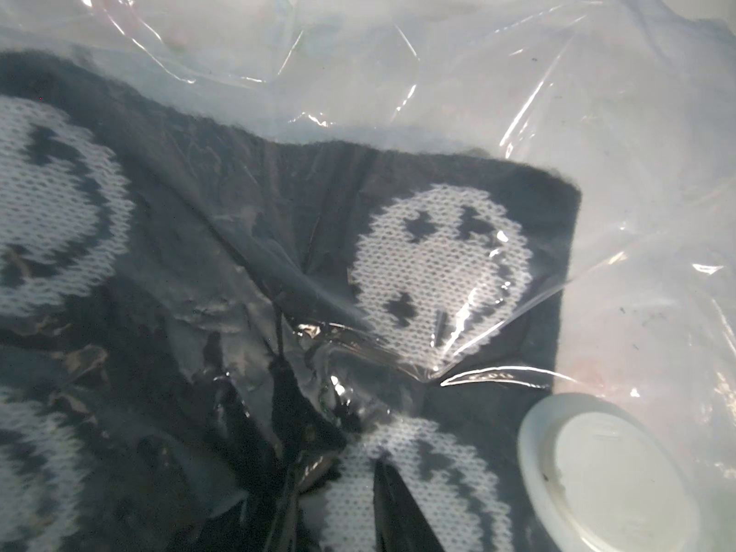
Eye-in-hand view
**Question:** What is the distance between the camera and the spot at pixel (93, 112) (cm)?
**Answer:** 10 centimetres

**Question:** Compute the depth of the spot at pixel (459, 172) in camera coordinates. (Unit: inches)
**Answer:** 5 inches

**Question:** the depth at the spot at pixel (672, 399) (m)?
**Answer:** 0.18 metres

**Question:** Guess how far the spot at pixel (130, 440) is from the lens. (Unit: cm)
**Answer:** 9 centimetres

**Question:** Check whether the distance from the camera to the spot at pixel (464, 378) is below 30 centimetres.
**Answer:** Yes

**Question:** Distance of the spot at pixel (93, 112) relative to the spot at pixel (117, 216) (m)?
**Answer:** 0.03 metres

